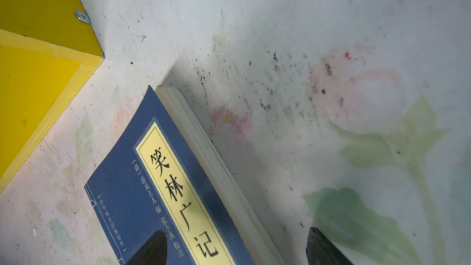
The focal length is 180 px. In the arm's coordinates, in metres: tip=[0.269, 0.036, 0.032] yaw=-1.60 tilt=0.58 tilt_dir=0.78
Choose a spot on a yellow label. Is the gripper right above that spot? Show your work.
Yellow label: at (192, 219)
Spot straight below the gripper: (232, 237)
Error right in the image ≈ -0.026 m
Error up in the image ≈ 0.002 m
Image right, in the arm's axes = (cos(yaw), sin(yaw)) = (cos(-1.60), sin(-1.60)) = (-0.029, -1.000)
Image up, in the arm's axes = (-sin(yaw), cos(yaw)) = (1.000, -0.029)
Move = error right × image right + error up × image up = -0.026 × (-0.029, -1.000) + 0.002 × (1.000, -0.029) = (0.003, 0.026) m
New position = tip + move = (0.269, 0.036) + (0.003, 0.026) = (0.272, 0.062) m
Distance to move = √(0.003² + 0.026²) = 0.026 m
Lined up (within 0.02 m)? 0.026 ≥ 0.02, so no
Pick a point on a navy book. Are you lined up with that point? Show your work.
Navy book: at (150, 190)
Spot straight below the gripper: (232, 237)
Error right in the image ≈ -0.063 m
Error up in the image ≈ 0.012 m
Image right, in the arm's axes = (cos(yaw), sin(yaw)) = (cos(-1.60), sin(-1.60)) = (-0.029, -1.000)
Image up, in the arm's axes = (-sin(yaw), cos(yaw)) = (1.000, -0.029)
Move = error right × image right + error up × image up = -0.063 × (-0.029, -1.000) + 0.012 × (1.000, -0.029) = (0.014, 0.063) m
New position = tip + move = (0.269, 0.036) + (0.014, 0.063) = (0.283, 0.099) m
Distance to move = √(0.014² + 0.063²) = 0.065 m
Lined up (within 0.02 m)? 0.065 ≥ 0.02, so no
